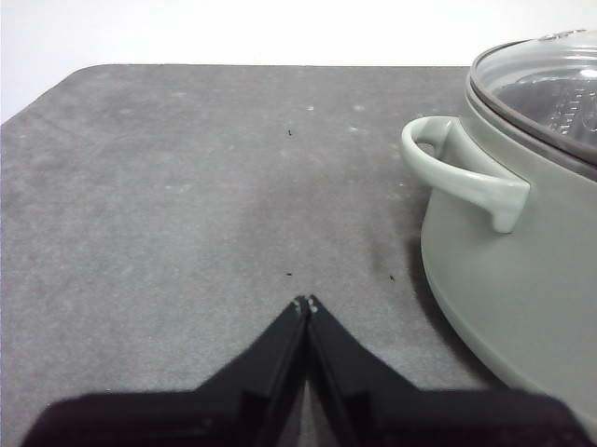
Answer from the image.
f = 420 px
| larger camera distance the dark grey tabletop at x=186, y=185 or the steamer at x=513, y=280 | the dark grey tabletop |
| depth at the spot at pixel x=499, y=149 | 7.2 inches |
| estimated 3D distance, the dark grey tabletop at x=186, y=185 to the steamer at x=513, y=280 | 11.8 inches |
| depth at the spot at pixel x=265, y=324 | 10.4 inches |
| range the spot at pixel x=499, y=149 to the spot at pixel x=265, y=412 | 6.2 inches |
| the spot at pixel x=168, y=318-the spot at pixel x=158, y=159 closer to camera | the spot at pixel x=168, y=318 |
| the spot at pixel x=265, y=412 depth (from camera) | 2.8 inches |
